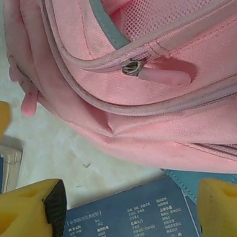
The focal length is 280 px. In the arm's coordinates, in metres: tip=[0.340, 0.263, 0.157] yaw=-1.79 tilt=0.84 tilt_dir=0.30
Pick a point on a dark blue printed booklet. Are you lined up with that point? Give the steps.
Dark blue printed booklet: at (129, 227)
Where the gripper would land, going straight down: (209, 176)
Gap right in the image ~ -0.077 m
Gap up in the image ~ -0.045 m
Image right, in the arm's axes = (cos(yaw), sin(yaw)) = (cos(-1.79), sin(-1.79)) = (-0.217, -0.976)
Image up, in the arm's axes = (-sin(yaw), cos(yaw)) = (0.976, -0.217)
Move = gap right * image right + gap up * image up = -0.077 * (-0.217, -0.976) + (-0.045) * (0.976, -0.217) = (-0.027, 0.085) m
Target = tip + move = (0.340, 0.263) + (-0.027, 0.085) = (0.313, 0.348) m
Length of the move = sqrt((-0.027)**2 + 0.085**2) = 0.089 m
Lined up (within 0.02 m)? 0.089 >= 0.02, so no
